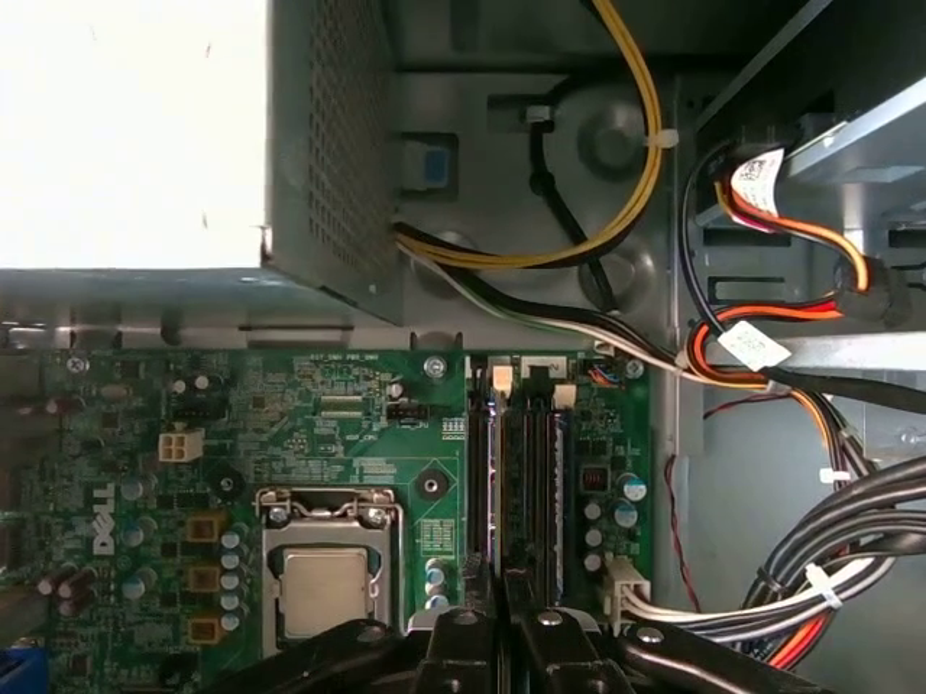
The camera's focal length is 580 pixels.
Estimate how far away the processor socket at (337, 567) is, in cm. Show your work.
Real size: about 5.0 cm
Edge pixels: (264, 572), (404, 564)
Apparent size = sqrt((404 - 264)^2 + (572 - 564)^2) = 140 px
Distance from the camera = focal length * real size / apparent size = 580 * 5.0 / 140 = 20.7 cm
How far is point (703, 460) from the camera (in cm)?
22.3
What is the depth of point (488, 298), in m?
0.203
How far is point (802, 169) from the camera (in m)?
0.146
